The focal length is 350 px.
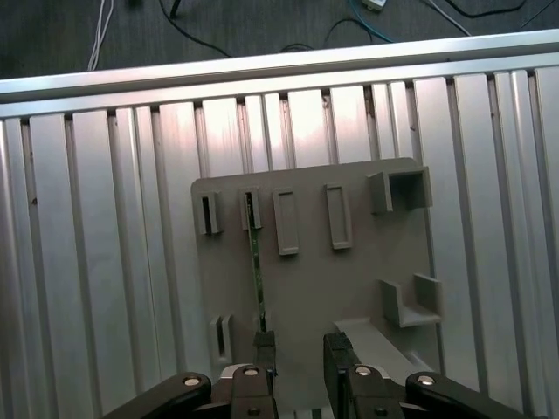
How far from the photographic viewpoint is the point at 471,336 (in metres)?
0.32

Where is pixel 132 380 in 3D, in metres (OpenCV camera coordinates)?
(-0.132, 0.150, 0.311)

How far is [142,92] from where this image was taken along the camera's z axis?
317mm

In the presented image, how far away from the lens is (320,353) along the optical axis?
0.31 meters

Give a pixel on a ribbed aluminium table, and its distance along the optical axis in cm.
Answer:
(113, 261), 31.4 cm

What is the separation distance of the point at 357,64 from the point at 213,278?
24.0 centimetres

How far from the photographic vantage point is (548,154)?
0.33 m

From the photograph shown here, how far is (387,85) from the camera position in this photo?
32.6 centimetres

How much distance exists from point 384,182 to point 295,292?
0.12 meters

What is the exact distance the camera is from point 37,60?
1.18 meters

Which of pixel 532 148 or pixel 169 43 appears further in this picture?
pixel 169 43

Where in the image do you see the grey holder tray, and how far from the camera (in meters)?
[349,288], 0.312 meters

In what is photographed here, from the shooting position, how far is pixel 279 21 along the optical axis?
1.18m

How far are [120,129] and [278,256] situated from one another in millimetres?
186

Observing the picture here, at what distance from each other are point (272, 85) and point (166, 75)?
0.321ft

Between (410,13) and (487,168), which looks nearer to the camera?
(487,168)

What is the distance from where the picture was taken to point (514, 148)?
32.5 centimetres

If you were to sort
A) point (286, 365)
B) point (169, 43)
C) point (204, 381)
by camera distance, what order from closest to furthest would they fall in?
point (204, 381) → point (286, 365) → point (169, 43)

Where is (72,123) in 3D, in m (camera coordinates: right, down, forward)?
(-0.193, -0.086, 0.323)
